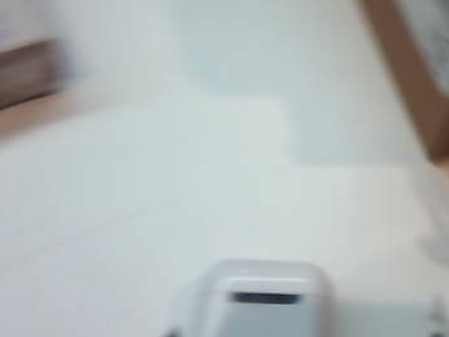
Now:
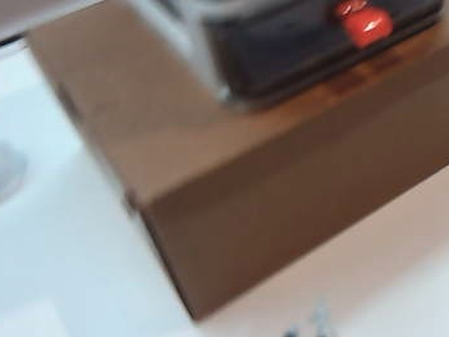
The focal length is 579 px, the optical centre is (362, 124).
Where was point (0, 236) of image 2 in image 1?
out of view
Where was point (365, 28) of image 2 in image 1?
out of view
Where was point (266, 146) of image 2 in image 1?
out of view
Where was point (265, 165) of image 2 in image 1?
out of view
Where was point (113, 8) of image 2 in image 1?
out of view
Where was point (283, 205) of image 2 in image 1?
out of view
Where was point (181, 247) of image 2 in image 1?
out of view
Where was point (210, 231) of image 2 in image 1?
out of view
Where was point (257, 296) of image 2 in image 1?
out of view
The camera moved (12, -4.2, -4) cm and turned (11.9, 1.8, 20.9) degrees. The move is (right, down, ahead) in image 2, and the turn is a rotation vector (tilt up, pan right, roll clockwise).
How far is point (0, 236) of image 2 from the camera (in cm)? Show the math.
In image 1: out of view, so can't triangulate
Depth: about 33.2 cm
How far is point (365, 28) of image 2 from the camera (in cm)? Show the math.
In image 1: out of view, so can't triangulate
Depth: about 25.7 cm
